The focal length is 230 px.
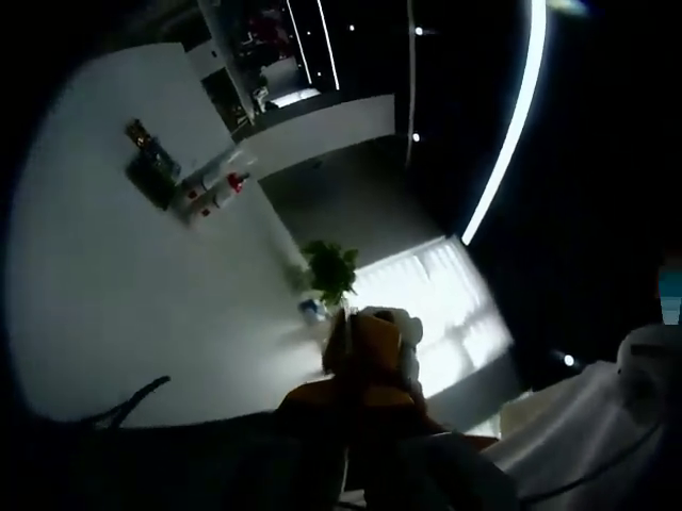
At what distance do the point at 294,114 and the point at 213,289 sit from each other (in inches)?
105.97

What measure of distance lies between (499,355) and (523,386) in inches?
25.57

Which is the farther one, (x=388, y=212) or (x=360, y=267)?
(x=388, y=212)

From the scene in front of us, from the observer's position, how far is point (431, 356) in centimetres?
230.9

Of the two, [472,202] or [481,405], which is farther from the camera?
[472,202]

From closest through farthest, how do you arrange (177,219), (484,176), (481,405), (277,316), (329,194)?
(177,219) < (277,316) < (481,405) < (484,176) < (329,194)

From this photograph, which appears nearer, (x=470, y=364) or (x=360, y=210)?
(x=470, y=364)

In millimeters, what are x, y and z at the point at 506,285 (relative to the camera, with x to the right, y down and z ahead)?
(2145, 96, 2578)

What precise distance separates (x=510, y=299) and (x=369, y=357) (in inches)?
129.01

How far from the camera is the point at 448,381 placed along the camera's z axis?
2.175 meters

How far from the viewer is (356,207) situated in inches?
120.96

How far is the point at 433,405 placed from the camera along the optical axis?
2087mm

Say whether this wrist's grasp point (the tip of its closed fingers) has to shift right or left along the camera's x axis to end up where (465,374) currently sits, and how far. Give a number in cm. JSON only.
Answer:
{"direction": "right", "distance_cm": 131.0}

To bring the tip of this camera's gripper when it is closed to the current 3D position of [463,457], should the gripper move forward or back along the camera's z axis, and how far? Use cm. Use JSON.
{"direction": "back", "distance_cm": 8.0}

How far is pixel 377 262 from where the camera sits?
2.759 meters

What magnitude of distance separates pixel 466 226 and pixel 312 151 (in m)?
2.335

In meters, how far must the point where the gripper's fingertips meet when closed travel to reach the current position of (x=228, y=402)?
0.301

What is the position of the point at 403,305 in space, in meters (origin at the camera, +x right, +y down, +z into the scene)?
(0.606, 0.305, 2.565)

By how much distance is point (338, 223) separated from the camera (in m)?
2.988

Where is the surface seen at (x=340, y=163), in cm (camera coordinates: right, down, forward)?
(-17.8, -192.2, 340.3)

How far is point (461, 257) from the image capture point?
8.963 ft

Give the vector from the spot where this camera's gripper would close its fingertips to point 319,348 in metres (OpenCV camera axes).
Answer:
(-0.162, 0.309, 0.993)

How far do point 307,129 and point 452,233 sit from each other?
2.350 meters

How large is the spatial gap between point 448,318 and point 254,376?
245.6 centimetres

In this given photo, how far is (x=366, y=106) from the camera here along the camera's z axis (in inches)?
88.08

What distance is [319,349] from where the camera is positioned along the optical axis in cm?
110.9

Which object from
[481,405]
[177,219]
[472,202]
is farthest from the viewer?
[472,202]
